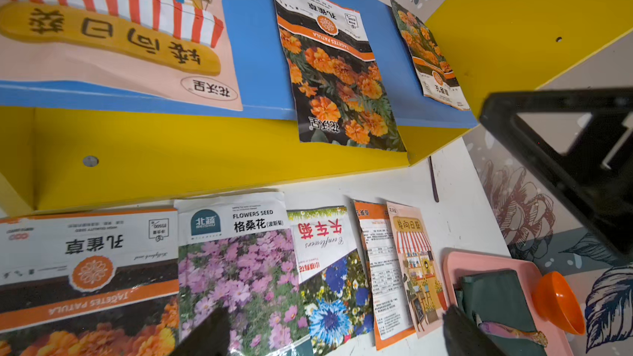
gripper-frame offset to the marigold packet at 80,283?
left: 188 mm, down: 63 mm and forward: 68 mm

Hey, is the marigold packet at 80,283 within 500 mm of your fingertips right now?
yes

